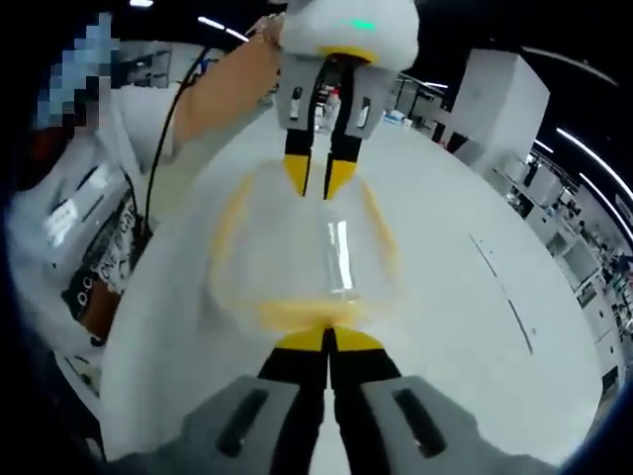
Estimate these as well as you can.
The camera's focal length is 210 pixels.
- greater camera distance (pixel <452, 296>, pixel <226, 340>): pixel <452, 296>
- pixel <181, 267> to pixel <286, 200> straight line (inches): 7.5
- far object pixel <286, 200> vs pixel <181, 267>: pixel <286, 200>
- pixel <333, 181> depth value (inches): 7.0
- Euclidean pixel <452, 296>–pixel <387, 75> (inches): 10.5
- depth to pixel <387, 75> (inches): 4.6
